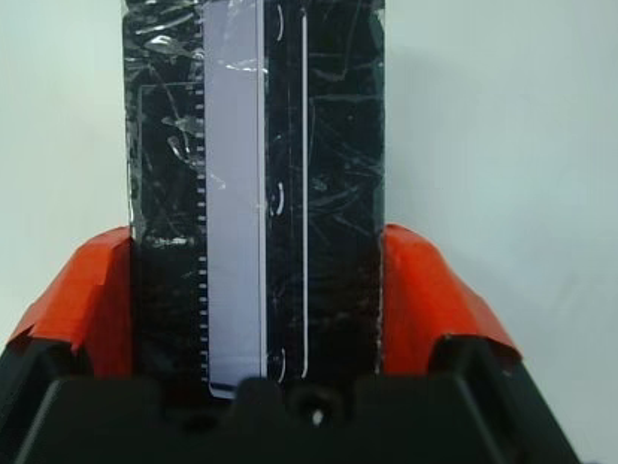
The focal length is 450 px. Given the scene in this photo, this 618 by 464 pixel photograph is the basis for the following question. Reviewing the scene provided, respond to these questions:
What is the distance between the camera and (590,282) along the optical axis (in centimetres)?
17.1

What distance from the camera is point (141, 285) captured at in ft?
0.345

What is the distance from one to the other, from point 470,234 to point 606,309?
2.13 inches

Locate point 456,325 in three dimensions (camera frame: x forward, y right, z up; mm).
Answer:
(84, 26, -17)

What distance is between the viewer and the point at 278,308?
10.6 cm

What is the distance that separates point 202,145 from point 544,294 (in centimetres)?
13.2

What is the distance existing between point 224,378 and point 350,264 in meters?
0.041

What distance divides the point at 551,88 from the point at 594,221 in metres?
0.051

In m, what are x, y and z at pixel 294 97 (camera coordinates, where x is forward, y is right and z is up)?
(0.108, -0.004, 0.031)

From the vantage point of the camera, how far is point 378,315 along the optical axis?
10.9 cm

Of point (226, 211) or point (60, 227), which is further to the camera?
point (60, 227)

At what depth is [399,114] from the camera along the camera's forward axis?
0.577 ft

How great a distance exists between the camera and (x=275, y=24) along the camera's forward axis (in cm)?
10.8

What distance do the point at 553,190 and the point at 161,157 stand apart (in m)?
0.141

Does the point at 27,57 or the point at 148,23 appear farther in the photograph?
the point at 27,57

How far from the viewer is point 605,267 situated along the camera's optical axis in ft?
0.566

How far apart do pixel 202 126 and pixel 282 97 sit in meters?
0.020

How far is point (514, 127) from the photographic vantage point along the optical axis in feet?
0.586

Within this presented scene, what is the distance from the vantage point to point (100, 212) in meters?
0.160

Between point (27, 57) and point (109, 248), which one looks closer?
point (109, 248)

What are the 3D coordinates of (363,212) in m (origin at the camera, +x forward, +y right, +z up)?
(0.110, 0.013, 0.004)
